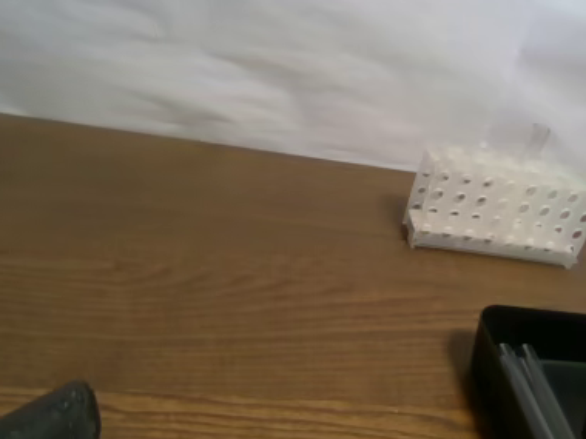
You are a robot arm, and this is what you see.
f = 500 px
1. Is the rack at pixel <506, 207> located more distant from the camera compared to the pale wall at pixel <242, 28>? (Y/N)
N
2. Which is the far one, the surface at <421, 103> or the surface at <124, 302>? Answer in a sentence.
Between the surface at <421, 103> and the surface at <124, 302>, the object deeper in the scene is the surface at <421, 103>.
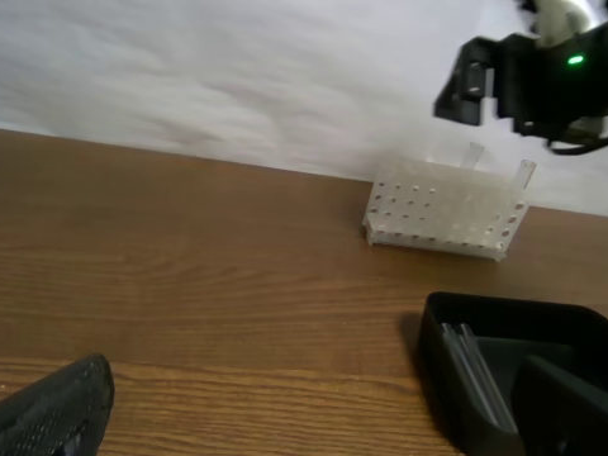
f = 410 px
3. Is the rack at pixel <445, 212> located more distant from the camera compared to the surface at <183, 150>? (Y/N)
N
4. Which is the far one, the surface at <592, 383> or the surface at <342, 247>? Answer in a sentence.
Between the surface at <592, 383> and the surface at <342, 247>, the object deeper in the scene is the surface at <342, 247>.
